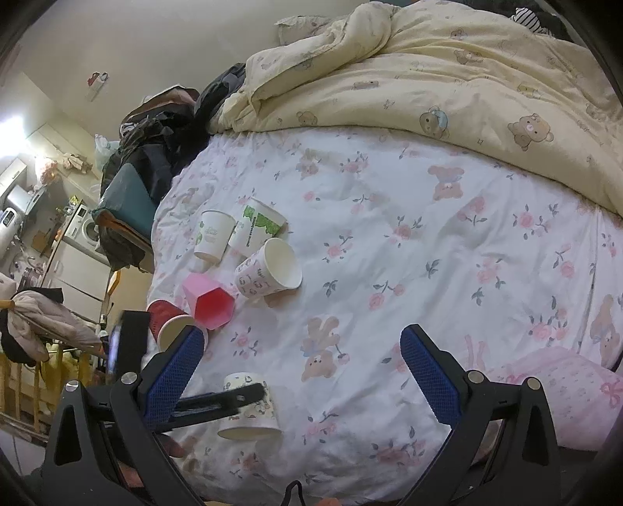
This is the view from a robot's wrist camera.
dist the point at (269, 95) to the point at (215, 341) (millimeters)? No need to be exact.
543 mm.
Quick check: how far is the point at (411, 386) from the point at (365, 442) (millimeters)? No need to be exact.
71 mm.
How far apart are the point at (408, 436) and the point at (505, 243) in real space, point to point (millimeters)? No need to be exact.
221 mm.
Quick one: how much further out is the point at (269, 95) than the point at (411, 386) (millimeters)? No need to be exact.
292 mm.
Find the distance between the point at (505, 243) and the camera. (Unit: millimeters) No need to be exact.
190 mm.
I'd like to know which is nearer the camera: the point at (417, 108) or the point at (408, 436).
The point at (408, 436).
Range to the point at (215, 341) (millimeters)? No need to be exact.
342 mm.
